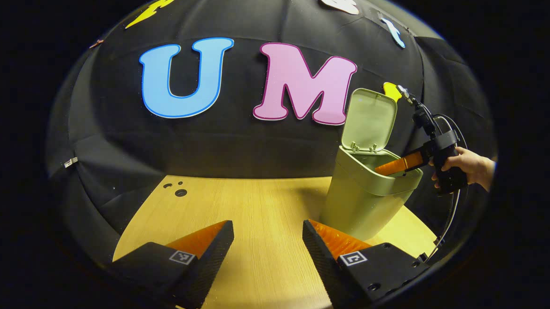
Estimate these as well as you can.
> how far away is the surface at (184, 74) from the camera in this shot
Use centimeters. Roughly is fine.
About 33 cm.
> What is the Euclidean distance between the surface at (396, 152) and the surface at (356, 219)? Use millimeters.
About 690 mm.
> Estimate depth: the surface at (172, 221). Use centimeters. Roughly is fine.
About 37 cm.
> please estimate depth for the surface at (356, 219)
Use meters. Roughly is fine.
About 0.29 m.
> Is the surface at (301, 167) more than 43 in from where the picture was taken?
No.
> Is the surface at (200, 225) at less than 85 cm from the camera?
Yes.
